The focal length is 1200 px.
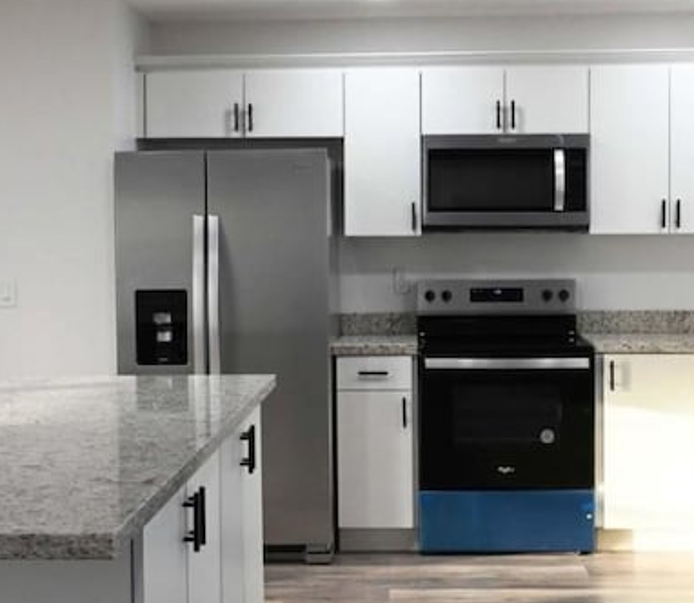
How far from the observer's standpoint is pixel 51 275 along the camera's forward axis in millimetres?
4986

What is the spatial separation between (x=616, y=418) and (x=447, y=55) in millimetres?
1691

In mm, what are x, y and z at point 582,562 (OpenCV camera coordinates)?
(951, 1054, 4864)

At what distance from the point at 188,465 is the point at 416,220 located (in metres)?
3.02

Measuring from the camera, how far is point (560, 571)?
186 inches

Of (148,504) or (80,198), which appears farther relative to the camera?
(80,198)

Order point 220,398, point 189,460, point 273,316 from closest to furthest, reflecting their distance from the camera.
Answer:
1. point 189,460
2. point 220,398
3. point 273,316

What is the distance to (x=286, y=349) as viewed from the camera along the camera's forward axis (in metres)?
4.85

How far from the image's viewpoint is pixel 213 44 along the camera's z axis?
18.0ft

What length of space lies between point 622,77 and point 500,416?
155cm

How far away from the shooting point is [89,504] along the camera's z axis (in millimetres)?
1934

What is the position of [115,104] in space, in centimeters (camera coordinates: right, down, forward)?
(-95, -81, 491)

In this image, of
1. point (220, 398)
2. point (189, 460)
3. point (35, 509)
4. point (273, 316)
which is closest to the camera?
point (35, 509)

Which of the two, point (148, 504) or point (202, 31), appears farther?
point (202, 31)

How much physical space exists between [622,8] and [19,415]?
344 centimetres

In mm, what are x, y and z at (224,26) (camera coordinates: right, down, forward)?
(-561, -1260, 5473)

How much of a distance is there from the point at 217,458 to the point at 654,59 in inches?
123

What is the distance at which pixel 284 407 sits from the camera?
16.0ft

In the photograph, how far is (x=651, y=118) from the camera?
16.8ft

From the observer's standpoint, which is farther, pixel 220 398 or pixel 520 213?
pixel 520 213

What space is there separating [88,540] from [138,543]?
221 mm

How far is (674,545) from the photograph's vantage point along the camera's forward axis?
198 inches

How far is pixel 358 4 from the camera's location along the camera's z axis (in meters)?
5.14
